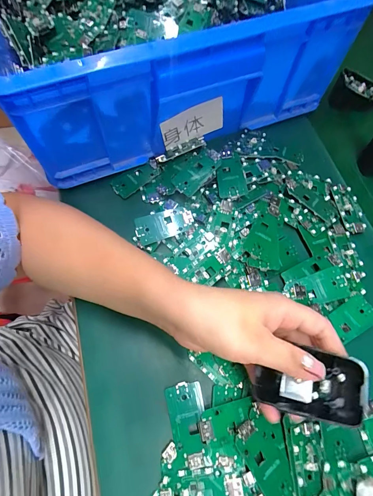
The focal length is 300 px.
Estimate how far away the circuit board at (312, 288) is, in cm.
30.0
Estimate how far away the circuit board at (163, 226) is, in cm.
32.7
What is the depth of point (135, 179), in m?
0.357
